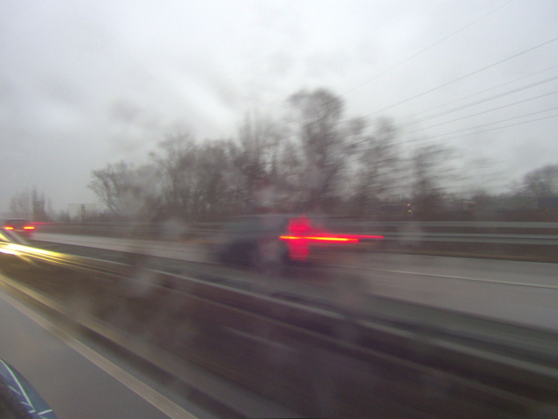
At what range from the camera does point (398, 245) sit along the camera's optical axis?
275 inches

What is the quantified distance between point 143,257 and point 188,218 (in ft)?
60.6

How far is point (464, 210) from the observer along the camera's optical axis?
16.2 meters

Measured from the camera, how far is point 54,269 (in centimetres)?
909

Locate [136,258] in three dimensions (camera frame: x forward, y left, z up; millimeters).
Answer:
(13039, 5231, -1738)

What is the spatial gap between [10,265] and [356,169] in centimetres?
1704

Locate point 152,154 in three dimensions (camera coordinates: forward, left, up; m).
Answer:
(51.96, 18.53, 7.80)

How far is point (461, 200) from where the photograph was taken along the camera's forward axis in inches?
606

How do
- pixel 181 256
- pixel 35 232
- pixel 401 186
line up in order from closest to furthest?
pixel 181 256
pixel 401 186
pixel 35 232

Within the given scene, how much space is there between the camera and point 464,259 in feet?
39.0

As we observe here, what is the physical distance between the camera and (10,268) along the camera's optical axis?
9602 millimetres

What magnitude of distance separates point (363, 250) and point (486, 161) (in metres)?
13.3

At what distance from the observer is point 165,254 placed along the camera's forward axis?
14524 millimetres

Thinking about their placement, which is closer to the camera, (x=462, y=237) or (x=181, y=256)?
(x=462, y=237)

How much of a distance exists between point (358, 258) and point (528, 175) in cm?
1235

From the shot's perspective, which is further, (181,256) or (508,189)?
(508,189)

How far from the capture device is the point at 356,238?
6626mm

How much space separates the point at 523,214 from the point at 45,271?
675 inches

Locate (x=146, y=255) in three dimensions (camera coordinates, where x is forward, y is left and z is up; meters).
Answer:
(14.34, 5.34, -1.80)

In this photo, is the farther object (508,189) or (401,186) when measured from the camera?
(401,186)

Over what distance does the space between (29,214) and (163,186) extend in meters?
58.5

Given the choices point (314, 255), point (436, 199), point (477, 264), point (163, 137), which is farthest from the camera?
point (163, 137)

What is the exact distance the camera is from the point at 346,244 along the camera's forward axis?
265 inches
